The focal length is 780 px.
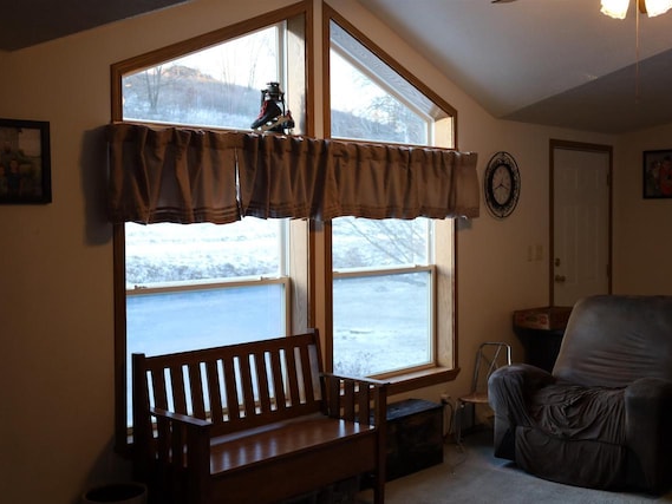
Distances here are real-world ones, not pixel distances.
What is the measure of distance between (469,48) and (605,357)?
2.01 meters

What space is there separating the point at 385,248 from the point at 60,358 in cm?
213

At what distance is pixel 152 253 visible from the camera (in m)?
3.74

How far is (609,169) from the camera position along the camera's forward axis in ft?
21.3

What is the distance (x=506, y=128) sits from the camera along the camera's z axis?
17.9 ft

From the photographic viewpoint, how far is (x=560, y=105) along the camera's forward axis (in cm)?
528

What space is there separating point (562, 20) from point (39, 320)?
10.00 ft

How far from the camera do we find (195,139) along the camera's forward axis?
3.61 meters

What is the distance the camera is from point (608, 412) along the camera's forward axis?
13.4ft

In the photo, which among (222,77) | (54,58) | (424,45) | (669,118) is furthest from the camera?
(669,118)

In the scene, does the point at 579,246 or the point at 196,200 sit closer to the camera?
the point at 196,200

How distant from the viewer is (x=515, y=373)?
4.41m

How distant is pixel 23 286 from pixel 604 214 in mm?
4795

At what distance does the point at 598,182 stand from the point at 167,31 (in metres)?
4.02

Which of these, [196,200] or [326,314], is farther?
[326,314]

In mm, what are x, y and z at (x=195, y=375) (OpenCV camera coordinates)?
(-653, 576, 3642)

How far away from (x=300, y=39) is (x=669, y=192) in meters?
3.71

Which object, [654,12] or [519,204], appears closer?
[654,12]

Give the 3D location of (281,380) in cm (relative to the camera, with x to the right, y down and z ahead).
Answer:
(-28, 65, 397)

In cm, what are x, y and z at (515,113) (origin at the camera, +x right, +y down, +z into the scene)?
(121, -93, 531)

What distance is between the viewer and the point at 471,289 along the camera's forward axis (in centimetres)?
523

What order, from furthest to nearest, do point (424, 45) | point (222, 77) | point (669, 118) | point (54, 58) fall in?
point (669, 118) → point (424, 45) → point (222, 77) → point (54, 58)

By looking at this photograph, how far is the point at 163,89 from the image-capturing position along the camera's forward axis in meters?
3.76
